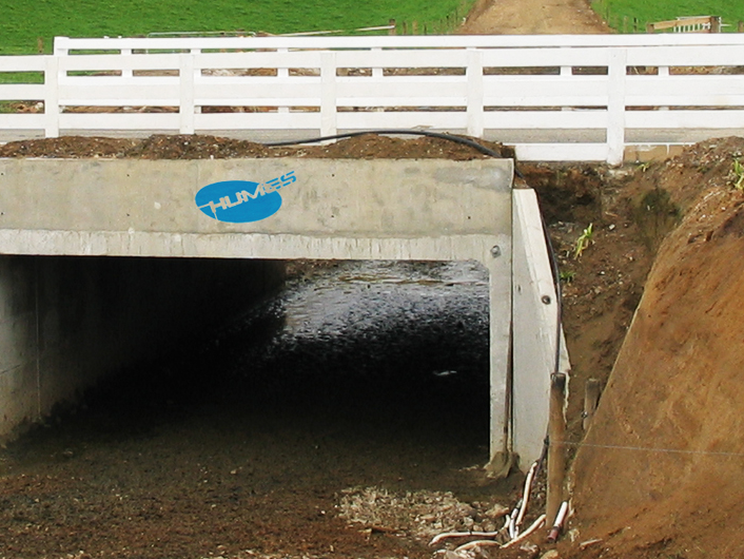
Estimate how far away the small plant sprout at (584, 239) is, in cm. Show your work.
Edge pixels: (594, 225), (573, 256)
True size ≈ 36.3 cm
Size in the image = sqrt((594 - 573)^2 + (256 - 225)^2) = 37 px
Focal length ≈ 1180 px
Distance from the camera = focal length * true size / size in the image = 1180 * 36.3 / 37 = 1157.7 cm
